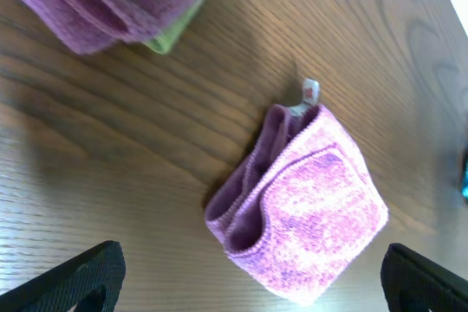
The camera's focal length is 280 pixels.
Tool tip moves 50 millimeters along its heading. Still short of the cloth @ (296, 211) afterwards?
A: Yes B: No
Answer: A
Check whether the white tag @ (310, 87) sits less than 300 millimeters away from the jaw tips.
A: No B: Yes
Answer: B
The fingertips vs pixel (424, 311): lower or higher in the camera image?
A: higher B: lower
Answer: A
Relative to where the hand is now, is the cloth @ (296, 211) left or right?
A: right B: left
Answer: A
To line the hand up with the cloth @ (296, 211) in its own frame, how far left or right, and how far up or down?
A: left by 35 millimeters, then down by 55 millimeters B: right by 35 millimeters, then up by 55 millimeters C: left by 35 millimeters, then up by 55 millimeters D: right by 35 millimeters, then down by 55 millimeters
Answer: D
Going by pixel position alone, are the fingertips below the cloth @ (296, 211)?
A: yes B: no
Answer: A
